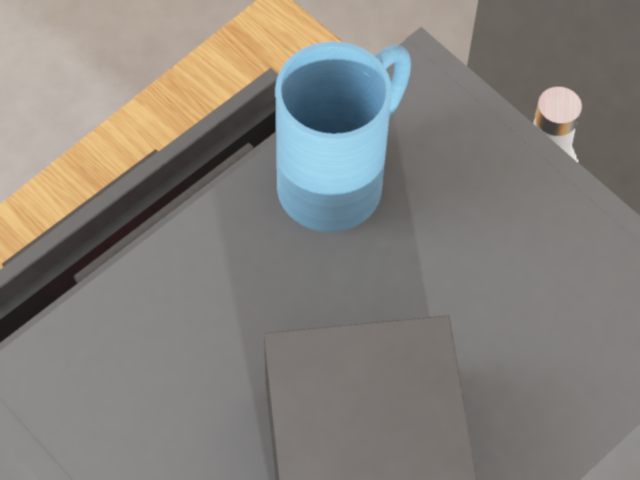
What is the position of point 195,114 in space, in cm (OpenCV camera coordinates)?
(-10.7, -10.8, 137.9)

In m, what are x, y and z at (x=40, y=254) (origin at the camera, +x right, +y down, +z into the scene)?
(-0.201, 0.010, 1.148)

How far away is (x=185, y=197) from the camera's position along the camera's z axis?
107.2cm

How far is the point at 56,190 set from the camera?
1.340 m

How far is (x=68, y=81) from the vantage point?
2.239m

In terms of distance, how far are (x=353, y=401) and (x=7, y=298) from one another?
0.396m

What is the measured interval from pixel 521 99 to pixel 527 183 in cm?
97.7

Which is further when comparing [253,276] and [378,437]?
[253,276]

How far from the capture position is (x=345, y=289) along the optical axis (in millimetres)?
958

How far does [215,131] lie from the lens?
3.968 ft

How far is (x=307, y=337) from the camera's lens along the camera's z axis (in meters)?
0.863

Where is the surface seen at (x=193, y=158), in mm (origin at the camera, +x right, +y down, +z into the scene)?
(-96, -62, 1214)

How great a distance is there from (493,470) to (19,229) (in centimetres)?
56.0

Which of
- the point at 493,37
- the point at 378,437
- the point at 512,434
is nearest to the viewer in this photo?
the point at 378,437

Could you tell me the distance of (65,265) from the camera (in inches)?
46.15

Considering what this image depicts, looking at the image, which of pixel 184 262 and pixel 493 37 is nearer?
pixel 184 262

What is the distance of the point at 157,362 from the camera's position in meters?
0.933

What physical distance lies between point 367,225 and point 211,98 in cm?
44.1

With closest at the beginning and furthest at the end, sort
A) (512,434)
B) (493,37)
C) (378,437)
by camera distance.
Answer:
(378,437) < (512,434) < (493,37)

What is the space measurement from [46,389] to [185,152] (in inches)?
12.54

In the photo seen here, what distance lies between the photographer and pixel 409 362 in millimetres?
857

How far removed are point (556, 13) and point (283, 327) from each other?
36.67 inches
